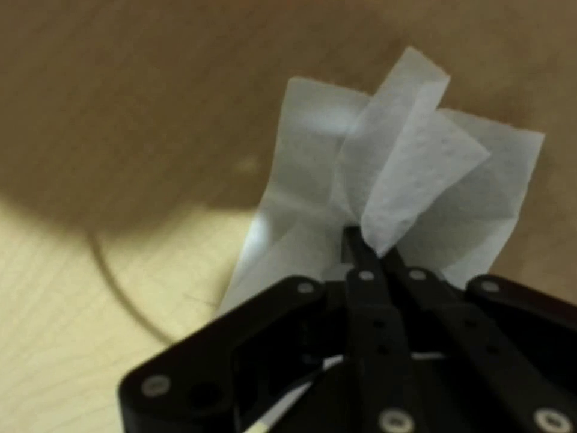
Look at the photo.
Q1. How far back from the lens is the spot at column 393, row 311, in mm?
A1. 103 mm.

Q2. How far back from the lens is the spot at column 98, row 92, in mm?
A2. 176 mm.

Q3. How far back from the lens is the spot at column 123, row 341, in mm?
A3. 222 mm.

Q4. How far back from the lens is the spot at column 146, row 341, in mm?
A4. 219 mm.

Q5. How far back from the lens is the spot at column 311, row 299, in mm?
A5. 117 mm.

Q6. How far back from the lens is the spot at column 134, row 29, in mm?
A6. 164 mm.

